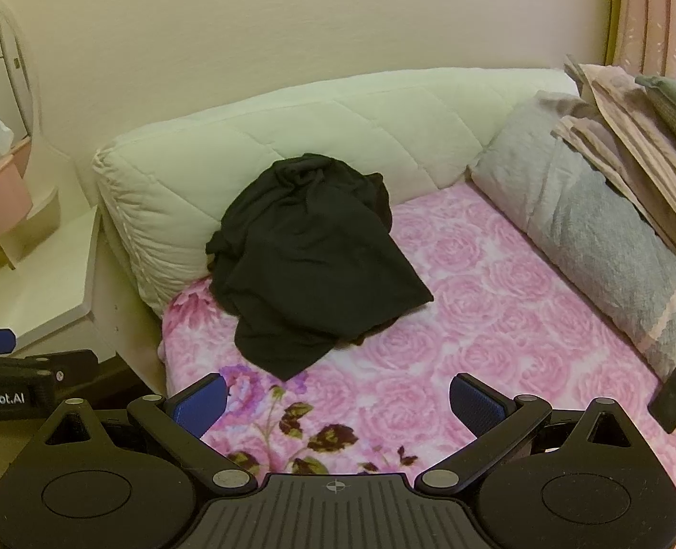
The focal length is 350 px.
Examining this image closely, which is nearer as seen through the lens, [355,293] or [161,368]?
[355,293]

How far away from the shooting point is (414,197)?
0.716 m

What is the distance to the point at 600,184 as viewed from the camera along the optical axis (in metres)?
0.466

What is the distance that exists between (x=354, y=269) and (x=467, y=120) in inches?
16.35

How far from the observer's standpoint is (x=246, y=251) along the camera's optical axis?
53.5 centimetres

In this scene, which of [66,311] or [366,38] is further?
[366,38]

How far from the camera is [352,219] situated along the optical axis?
0.520 meters

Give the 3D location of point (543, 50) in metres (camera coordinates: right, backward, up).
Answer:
(0.560, -0.706, 0.610)

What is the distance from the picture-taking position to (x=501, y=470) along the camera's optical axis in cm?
5.5

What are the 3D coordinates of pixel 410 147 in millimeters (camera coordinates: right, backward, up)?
(143, -658, 249)

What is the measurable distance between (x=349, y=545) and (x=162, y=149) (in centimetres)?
62.5

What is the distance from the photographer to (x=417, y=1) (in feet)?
1.892

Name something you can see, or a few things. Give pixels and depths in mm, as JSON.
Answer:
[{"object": "grey pillow", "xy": [589, 242], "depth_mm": 468}, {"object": "pink rose bedspread", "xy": [504, 295], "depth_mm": 531}]

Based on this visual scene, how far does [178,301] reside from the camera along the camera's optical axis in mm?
617

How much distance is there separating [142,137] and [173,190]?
0.117 metres

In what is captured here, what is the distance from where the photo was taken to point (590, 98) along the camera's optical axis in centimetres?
49.3

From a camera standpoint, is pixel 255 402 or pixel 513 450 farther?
pixel 255 402

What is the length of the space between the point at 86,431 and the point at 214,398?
0.170 feet
